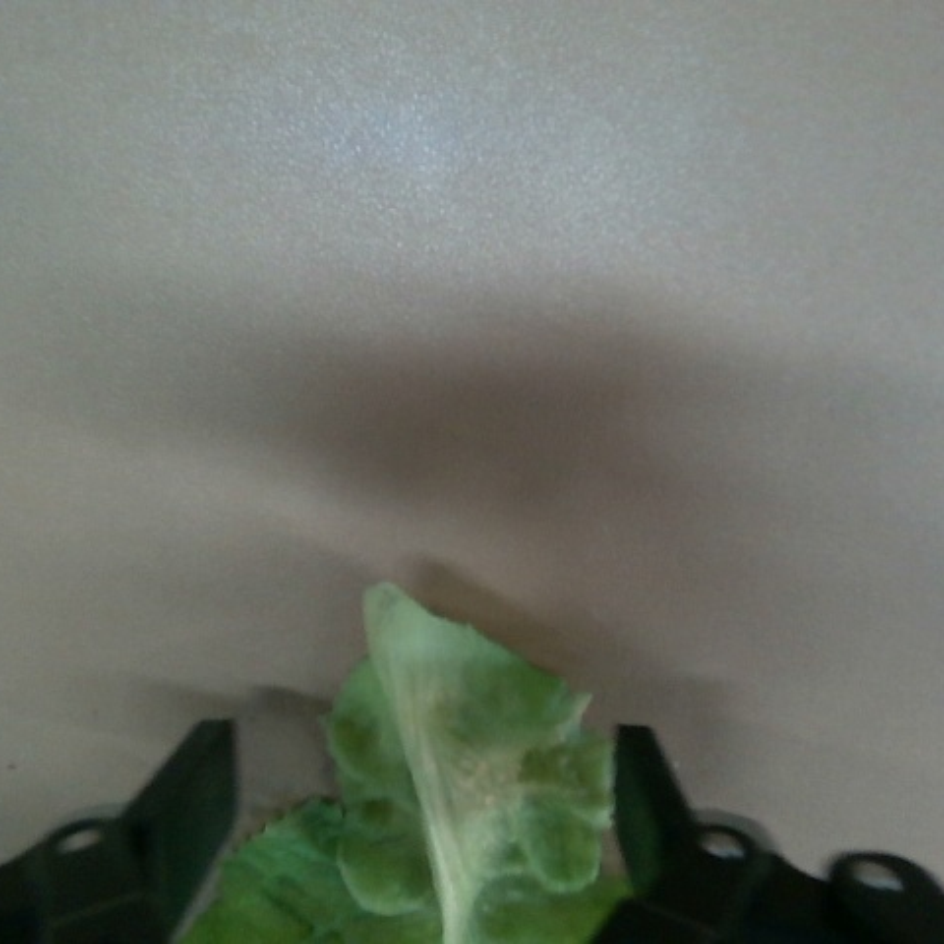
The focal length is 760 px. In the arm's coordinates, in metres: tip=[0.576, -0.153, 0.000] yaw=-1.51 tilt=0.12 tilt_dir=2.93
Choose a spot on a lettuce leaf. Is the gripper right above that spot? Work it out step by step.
Lettuce leaf: at (461, 836)
Where the gripper would land: (430, 752)
Error right in the picture ≈ 0.008 m
Error up in the picture ≈ -0.005 m
Picture right, in the arm's axes = (cos(yaw), sin(yaw)) = (cos(-1.51), sin(-1.51)) = (0.061, -0.998)
Picture up, in the arm's axes = (-sin(yaw), cos(yaw)) = (0.998, 0.061)
Move = error right * picture right + error up * picture up = 0.008 * (0.061, -0.998) + (-0.005) * (0.998, 0.061) = (-0.005, -0.008) m
Target = tip + move = (0.576, -0.153) + (-0.005, -0.008) = (0.571, -0.161) m
Length of the move = sqrt((-0.005)^2 + (-0.008)^2) = 0.009 m
Lined up (within 0.02 m)? 0.009 < 0.02, so yes
